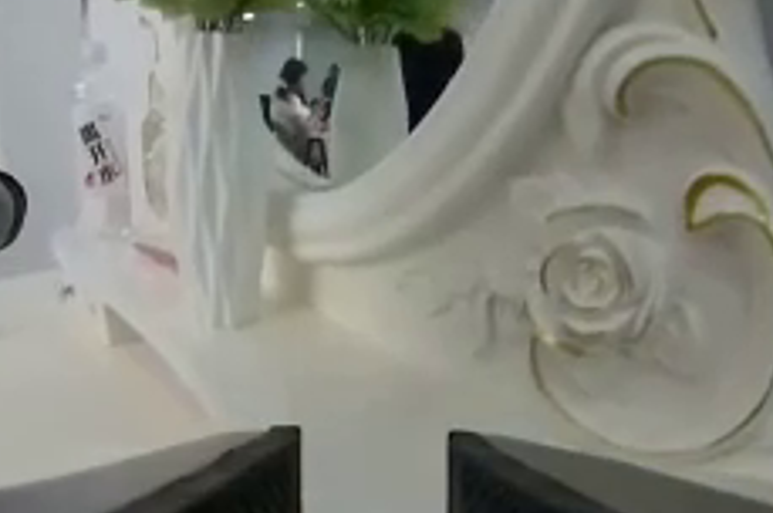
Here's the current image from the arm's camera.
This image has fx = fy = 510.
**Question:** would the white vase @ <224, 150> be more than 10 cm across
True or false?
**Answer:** False

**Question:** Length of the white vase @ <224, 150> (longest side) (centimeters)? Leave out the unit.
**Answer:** 20.6

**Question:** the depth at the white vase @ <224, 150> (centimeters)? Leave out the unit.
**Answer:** 32.8

